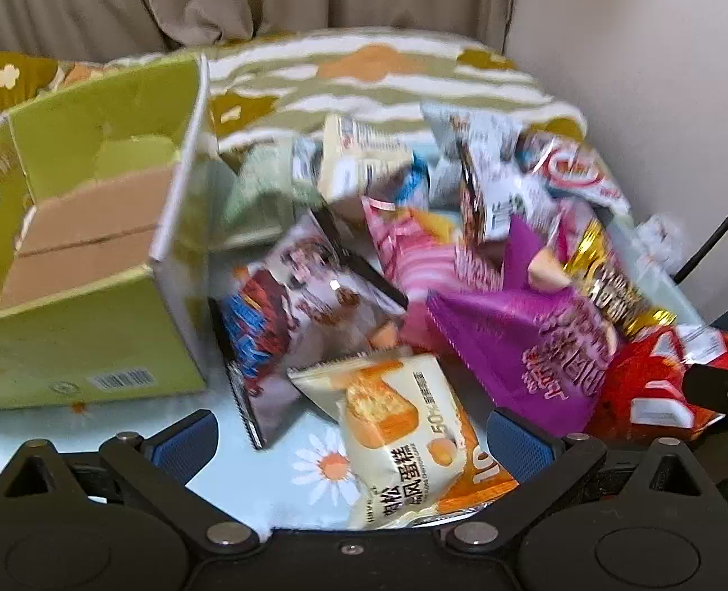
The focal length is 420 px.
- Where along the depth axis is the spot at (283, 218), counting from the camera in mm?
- 306 millimeters
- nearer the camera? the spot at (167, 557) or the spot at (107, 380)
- the spot at (167, 557)
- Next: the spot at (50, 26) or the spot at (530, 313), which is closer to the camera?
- the spot at (530, 313)
